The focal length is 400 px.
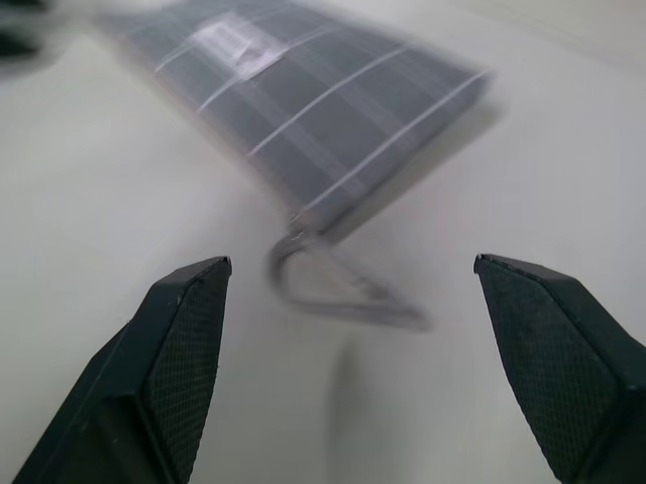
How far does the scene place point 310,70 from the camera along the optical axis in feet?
0.699

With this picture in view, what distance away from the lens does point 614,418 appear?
57 mm

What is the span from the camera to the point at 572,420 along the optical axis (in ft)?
0.213

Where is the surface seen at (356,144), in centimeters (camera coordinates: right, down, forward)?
(1.8, -4.6, 18.7)

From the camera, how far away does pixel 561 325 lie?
6.7cm

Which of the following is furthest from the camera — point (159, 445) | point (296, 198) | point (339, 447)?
point (296, 198)

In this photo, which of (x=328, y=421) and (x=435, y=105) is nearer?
(x=328, y=421)

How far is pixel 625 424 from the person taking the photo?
56 millimetres

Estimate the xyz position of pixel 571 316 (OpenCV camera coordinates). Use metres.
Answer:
(0.043, 0.012, 0.066)

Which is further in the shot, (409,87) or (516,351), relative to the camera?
(409,87)

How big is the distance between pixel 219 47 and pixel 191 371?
8.43 inches

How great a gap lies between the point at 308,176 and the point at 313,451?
0.357ft

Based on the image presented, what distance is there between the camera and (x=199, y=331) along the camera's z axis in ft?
0.249

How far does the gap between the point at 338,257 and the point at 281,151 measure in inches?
2.31

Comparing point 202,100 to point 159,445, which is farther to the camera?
point 202,100

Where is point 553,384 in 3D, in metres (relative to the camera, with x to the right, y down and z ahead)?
(0.042, 0.025, 0.070)

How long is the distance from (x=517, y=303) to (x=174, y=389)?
68 millimetres

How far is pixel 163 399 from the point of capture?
6.0 centimetres

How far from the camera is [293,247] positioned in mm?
168

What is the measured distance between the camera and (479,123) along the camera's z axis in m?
0.212

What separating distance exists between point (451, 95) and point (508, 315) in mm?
153

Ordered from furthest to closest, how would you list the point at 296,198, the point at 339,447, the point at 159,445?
the point at 296,198, the point at 339,447, the point at 159,445

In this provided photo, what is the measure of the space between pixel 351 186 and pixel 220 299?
100 millimetres
